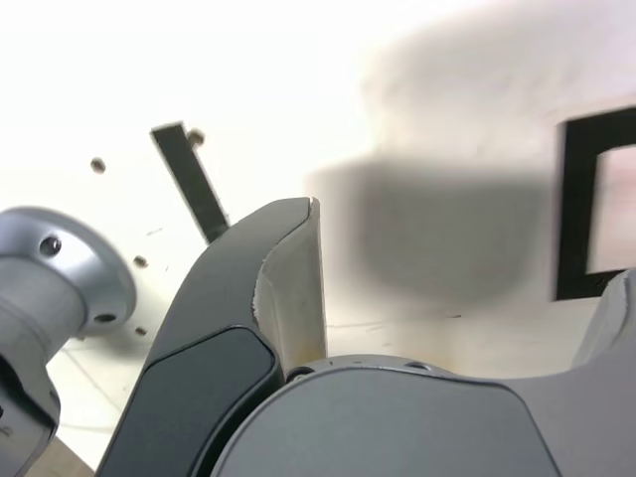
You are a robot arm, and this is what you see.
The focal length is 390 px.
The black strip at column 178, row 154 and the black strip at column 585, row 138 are 0.197 m apart.
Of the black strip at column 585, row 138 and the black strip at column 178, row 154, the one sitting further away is the black strip at column 178, row 154.
